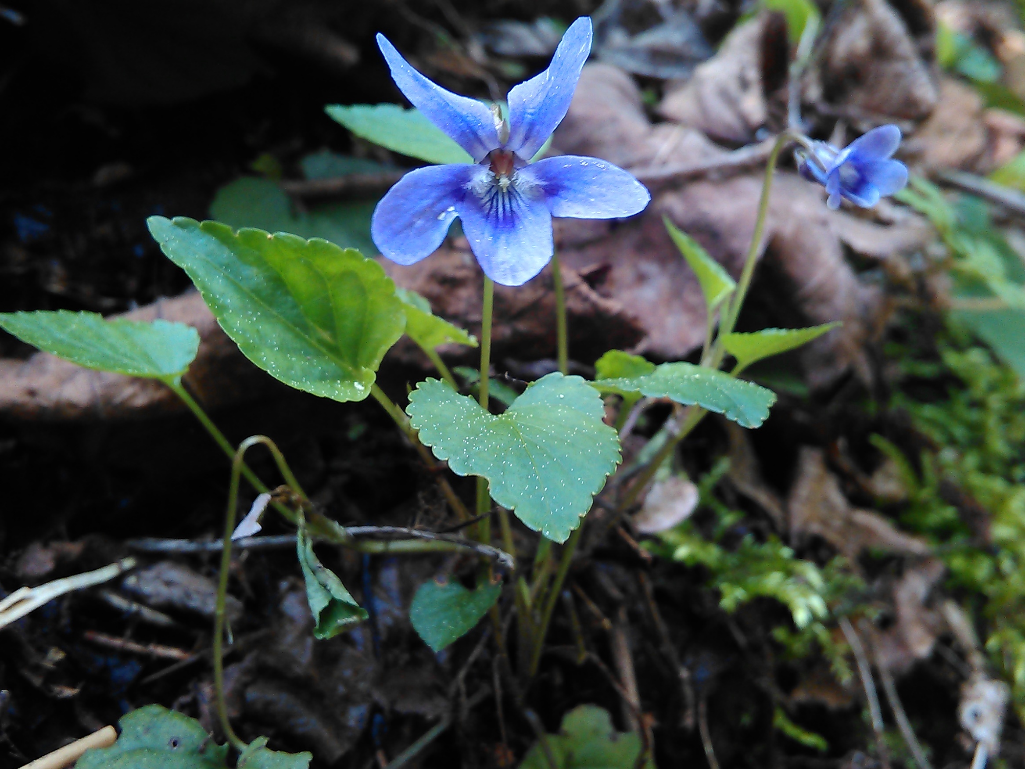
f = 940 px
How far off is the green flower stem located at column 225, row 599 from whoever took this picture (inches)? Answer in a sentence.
Measured from the camera, the green flower stem located at column 225, row 599 is 3.3 in away.
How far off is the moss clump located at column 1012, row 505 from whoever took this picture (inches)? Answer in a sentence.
Measured from the camera, the moss clump located at column 1012, row 505 is 5.1 in away.
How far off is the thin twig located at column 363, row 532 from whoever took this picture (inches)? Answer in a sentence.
Measured from the camera, the thin twig located at column 363, row 532 is 3.3 in away.
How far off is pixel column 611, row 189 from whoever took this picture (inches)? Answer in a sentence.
Measured from the camera, pixel column 611, row 189 is 2.9 in away.
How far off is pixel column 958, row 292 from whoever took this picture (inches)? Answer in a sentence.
Measured from the camera, pixel column 958, row 292 is 5.8 in away.
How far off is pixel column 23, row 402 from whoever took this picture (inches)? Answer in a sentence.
Measured from the camera, pixel column 23, row 402 is 3.5 in away.
